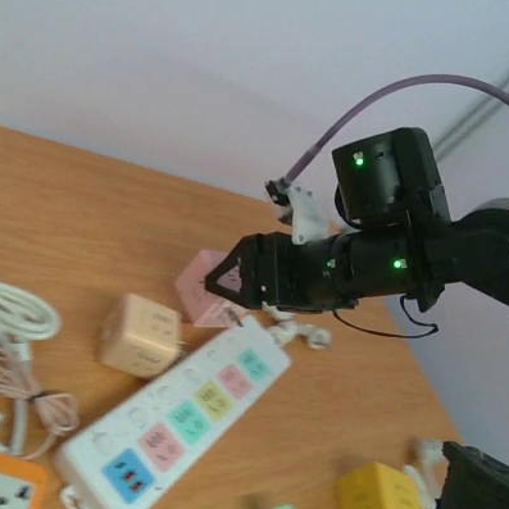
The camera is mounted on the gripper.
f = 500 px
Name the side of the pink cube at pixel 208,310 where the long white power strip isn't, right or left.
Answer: Right
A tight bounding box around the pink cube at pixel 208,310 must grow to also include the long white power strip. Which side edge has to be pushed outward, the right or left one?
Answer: Left
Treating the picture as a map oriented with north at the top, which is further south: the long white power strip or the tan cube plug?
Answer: The long white power strip
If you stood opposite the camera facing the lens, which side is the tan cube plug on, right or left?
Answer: Right
